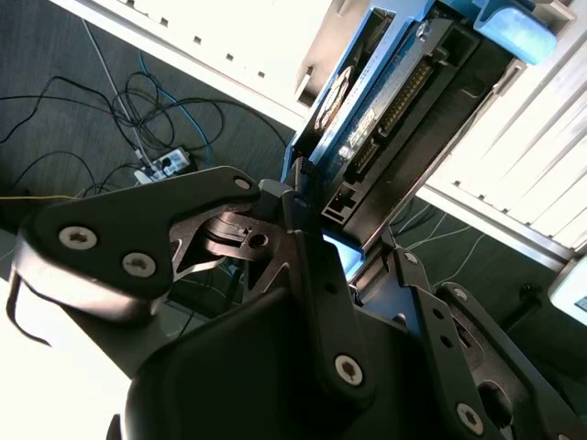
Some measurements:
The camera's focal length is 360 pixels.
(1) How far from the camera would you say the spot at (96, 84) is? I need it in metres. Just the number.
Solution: 1.191
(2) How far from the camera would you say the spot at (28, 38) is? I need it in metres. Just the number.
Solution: 1.126
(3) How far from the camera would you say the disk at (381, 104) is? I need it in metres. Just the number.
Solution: 0.126
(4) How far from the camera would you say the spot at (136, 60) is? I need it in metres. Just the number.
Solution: 1.151
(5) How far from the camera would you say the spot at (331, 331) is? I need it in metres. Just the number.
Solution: 0.076
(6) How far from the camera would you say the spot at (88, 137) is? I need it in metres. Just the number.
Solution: 1.286
